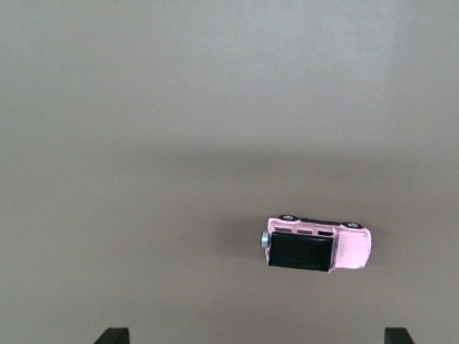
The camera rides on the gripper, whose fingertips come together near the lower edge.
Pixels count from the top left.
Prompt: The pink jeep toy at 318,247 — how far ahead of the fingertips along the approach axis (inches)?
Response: 12.6

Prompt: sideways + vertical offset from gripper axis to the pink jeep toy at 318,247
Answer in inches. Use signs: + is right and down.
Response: (1.8, 2.0)

